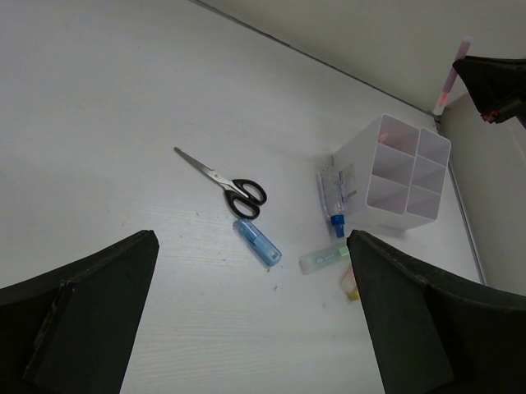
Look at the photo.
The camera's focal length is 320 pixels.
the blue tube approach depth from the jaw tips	6.5 inches
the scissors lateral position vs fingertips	1.9 inches left
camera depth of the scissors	18.9 inches
